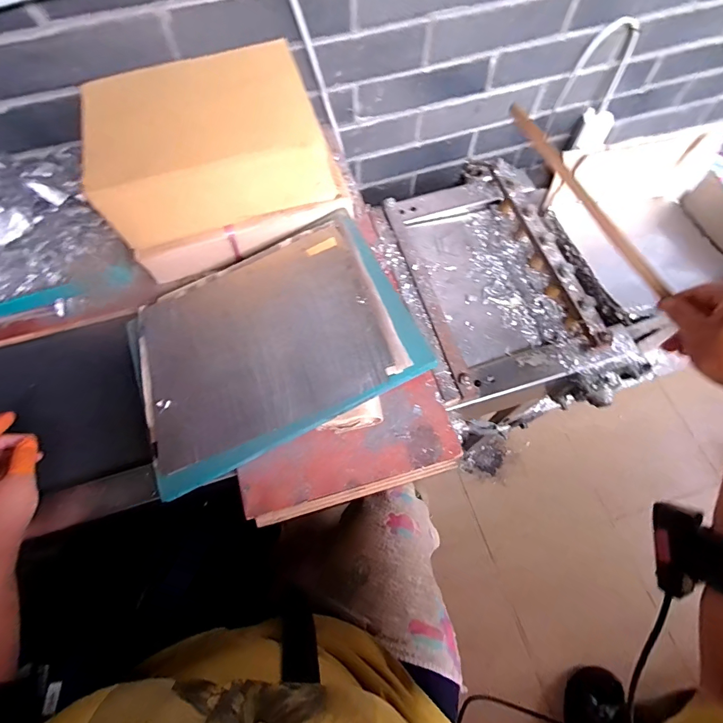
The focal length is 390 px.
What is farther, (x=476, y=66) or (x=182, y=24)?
(x=476, y=66)

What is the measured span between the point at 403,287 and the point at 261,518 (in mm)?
310

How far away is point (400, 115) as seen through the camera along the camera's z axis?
2.177ft

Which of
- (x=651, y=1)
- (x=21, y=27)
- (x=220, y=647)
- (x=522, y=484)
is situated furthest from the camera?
(x=522, y=484)

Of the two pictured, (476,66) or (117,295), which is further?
(476,66)

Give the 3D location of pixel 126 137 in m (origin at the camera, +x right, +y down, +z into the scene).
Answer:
(-0.271, -0.258, 0.456)

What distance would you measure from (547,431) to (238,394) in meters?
0.903

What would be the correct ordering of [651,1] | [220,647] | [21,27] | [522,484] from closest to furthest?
1. [220,647]
2. [21,27]
3. [651,1]
4. [522,484]

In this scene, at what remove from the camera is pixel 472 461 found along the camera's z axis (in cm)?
98.3

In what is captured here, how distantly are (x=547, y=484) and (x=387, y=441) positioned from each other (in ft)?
2.220

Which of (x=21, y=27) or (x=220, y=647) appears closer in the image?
(x=220, y=647)

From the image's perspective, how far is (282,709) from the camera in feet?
0.803

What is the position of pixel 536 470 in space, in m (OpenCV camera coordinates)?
(0.419, 0.261, 0.944)

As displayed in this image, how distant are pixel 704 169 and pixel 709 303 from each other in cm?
39.5

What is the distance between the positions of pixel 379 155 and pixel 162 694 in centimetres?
76.7

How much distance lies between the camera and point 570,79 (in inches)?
26.42

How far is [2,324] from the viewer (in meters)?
0.485

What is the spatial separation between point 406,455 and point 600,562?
2.254 ft

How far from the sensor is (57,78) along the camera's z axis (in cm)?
48.7

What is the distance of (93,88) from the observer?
43.4cm

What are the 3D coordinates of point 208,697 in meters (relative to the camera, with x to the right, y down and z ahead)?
(-0.097, 0.212, 0.249)

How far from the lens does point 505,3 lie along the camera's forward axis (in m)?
0.552

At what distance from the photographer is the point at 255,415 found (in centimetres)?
39.8
